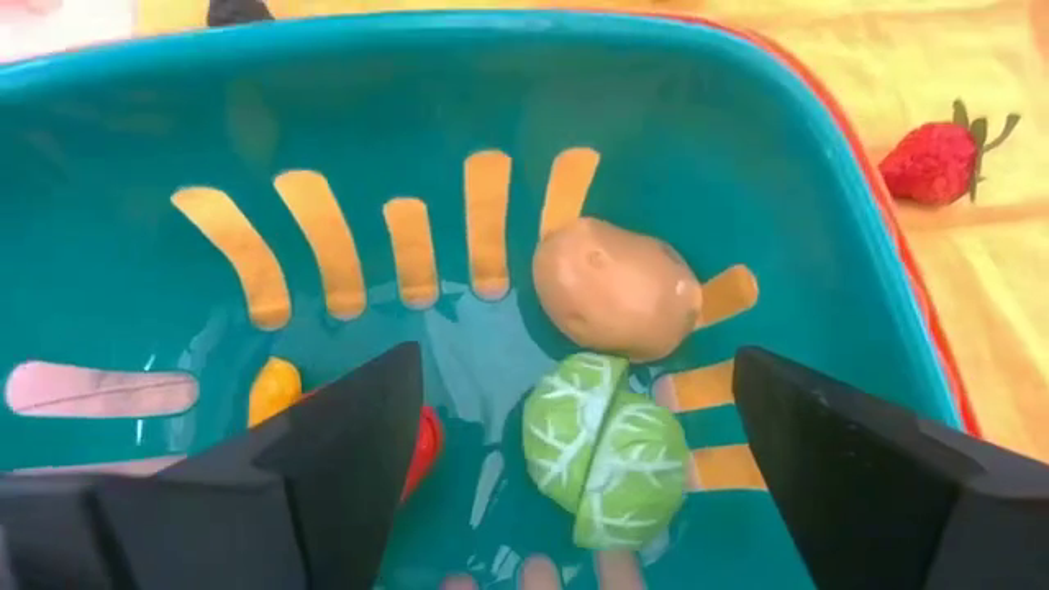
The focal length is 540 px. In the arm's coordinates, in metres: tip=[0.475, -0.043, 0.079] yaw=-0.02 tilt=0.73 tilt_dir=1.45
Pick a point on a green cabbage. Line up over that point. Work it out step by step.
Green cabbage: pixel (607, 451)
Going straight down, the gripper lands at: (538, 425)
Offset right in the picture ≈ 0.020 m
Offset up in the picture ≈ -0.008 m
Picture right, in the arm's axes = (cos(yaw), sin(yaw)) = (cos(-0.02), sin(-0.02)) = (1.000, -0.020)
Picture up, in the arm's axes = (-sin(yaw), cos(yaw)) = (0.020, 1.000)
Move = offset right × picture right + offset up × picture up = 0.020 × (1.000, -0.020) + (-0.008) × (0.020, 1.000) = (0.020, -0.008) m
Target = tip + move = (0.475, -0.043) + (0.020, -0.008) = (0.495, -0.051) m
Length of the move = √(0.020² + (-0.008)²) = 0.022 m
Lined up already (within 0.02 m)? 0.022 ≥ 0.02, so no
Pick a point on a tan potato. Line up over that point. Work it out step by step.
Tan potato: pixel (615, 290)
Going straight down, the gripper lands at: (538, 425)
Offset right in the picture ≈ 0.024 m
Offset up in the picture ≈ 0.041 m
Picture right, in the arm's axes = (cos(yaw), sin(yaw)) = (cos(-0.02), sin(-0.02)) = (1.000, -0.020)
Picture up, in the arm's axes = (-sin(yaw), cos(yaw)) = (0.020, 1.000)
Move = offset right × picture right + offset up × picture up = 0.024 × (1.000, -0.020) + 0.041 × (0.020, 1.000) = (0.025, 0.041) m
Target = tip + move = (0.475, -0.043) + (0.025, 0.041) = (0.500, -0.002) m
Length of the move = √(0.025² + 0.041²) = 0.048 m
Lined up already (within 0.02 m)? 0.048 ≥ 0.02, so no
